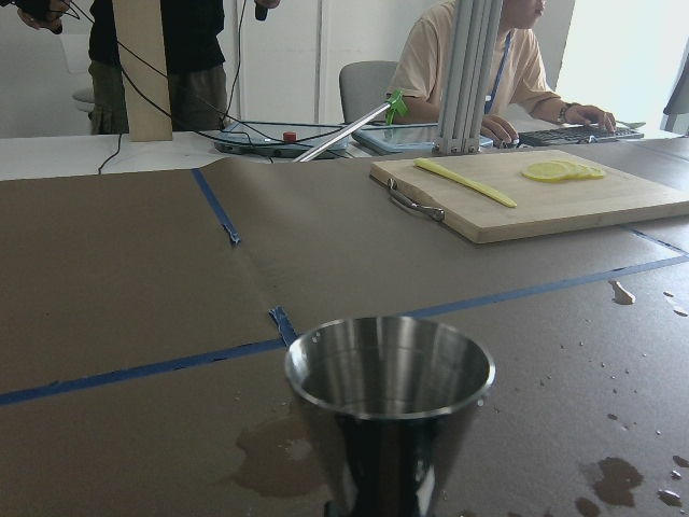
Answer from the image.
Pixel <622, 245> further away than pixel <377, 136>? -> No
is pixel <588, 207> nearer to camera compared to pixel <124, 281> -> No
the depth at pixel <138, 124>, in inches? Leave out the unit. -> 44.9
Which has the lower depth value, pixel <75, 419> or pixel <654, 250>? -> pixel <75, 419>
